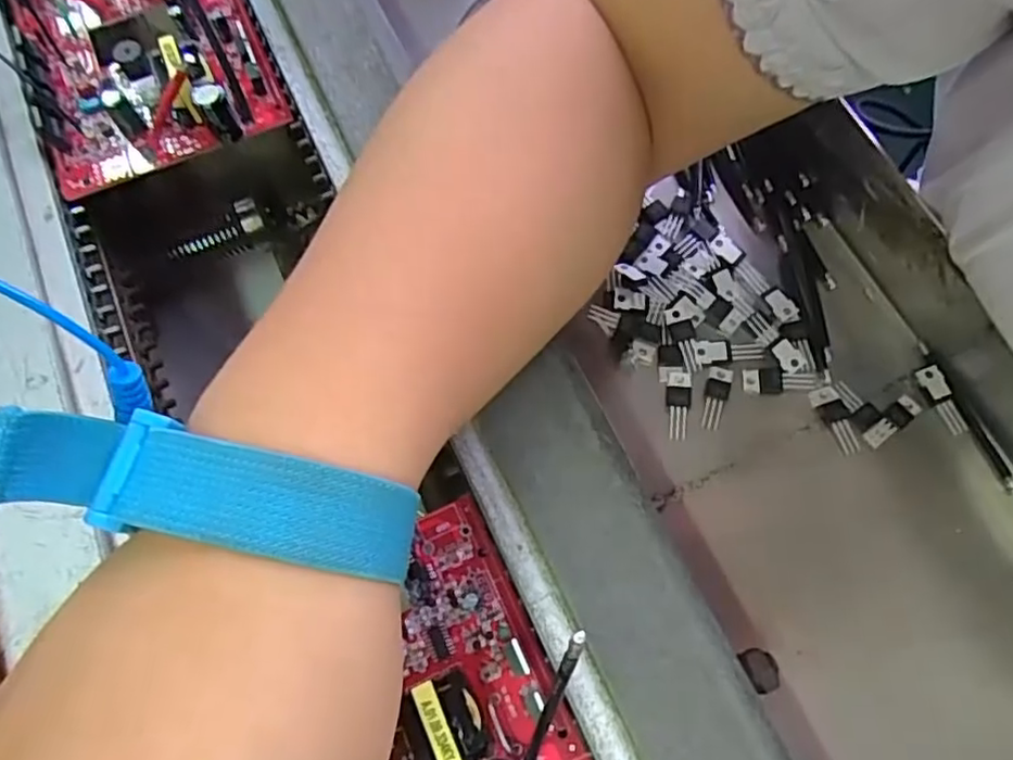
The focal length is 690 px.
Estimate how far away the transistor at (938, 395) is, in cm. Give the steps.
Opposite edges: (924, 366), (958, 434)
Physical span ~ 3.1 cm
Span in the image = sqrt((958 - 924)**2 + (434 - 366)**2) = 76 px
Distance = focal length * physical span / span in the image = 690 * 3.1 / 76 = 28.1 cm
